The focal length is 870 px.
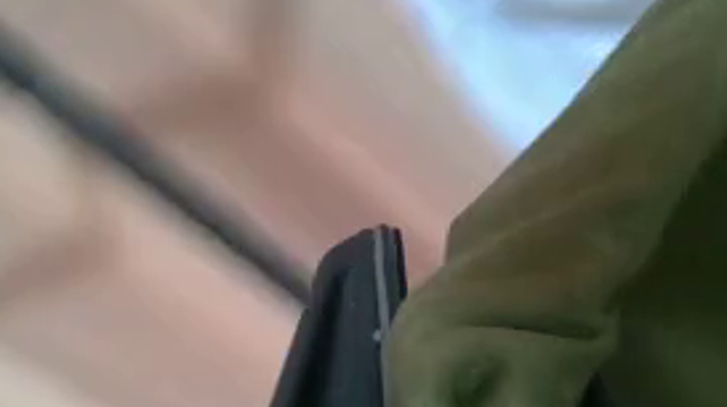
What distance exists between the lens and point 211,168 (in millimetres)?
624

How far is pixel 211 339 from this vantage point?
727 mm

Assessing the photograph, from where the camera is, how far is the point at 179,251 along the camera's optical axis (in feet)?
2.312

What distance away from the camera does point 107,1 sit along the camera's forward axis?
0.589 m

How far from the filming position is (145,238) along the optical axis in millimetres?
683

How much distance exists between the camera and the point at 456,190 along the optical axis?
70.7 centimetres

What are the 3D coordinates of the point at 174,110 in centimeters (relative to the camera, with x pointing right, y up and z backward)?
(-13.2, 6.3, -61.2)

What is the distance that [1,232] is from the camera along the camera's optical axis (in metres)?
0.623

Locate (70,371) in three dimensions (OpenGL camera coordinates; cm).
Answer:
(-22.2, -12.7, -64.6)

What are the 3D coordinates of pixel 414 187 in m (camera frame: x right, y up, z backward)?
(0.039, 0.011, -0.718)

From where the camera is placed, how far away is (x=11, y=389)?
644 mm

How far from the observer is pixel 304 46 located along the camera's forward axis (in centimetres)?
62.2

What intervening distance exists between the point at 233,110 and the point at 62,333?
210 mm
